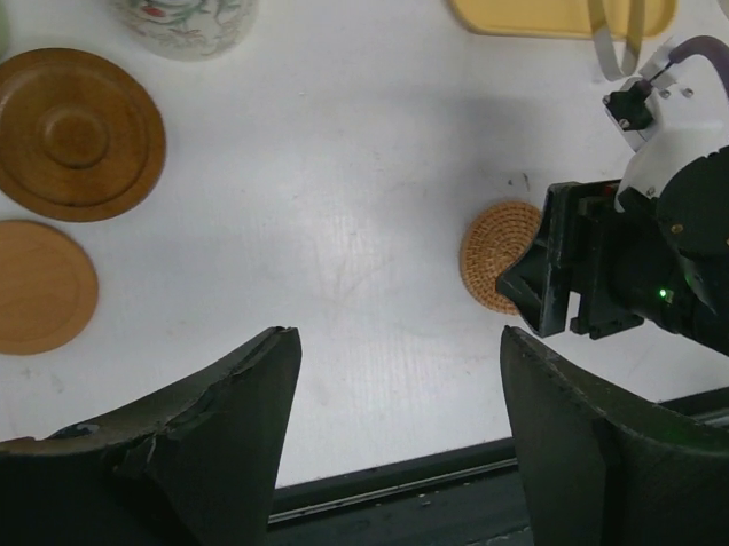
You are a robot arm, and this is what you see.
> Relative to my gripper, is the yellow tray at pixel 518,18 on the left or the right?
Right, judging by the image.
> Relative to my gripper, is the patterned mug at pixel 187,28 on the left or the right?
Left, judging by the image.
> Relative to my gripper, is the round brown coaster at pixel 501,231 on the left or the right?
Right, judging by the image.
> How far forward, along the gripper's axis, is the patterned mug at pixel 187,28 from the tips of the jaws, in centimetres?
Approximately 20.6 centimetres.
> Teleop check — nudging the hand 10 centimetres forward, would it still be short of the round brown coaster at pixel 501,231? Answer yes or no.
Yes.
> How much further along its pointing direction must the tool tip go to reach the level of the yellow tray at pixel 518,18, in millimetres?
About 345 millimetres.
